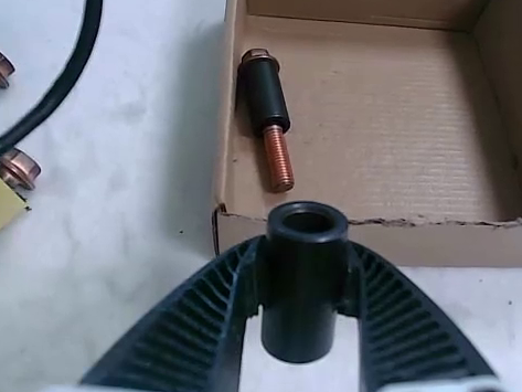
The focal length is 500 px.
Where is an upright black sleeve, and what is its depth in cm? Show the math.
Position in the image: (305, 288)
Opposite edges: (302, 363), (311, 202)
Size in pixels = √((311 - 302)² + (363 - 202)²) = 161 px
Real size ≈ 4.4 cm
Depth = focal length × real size / size in pixels = 500 × 4.4 / 161 = 13.7 cm
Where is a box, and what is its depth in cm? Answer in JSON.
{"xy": [423, 237], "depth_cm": 19.6}
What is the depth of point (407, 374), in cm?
8.4
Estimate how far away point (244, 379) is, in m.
0.190
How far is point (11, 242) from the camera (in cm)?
20.5
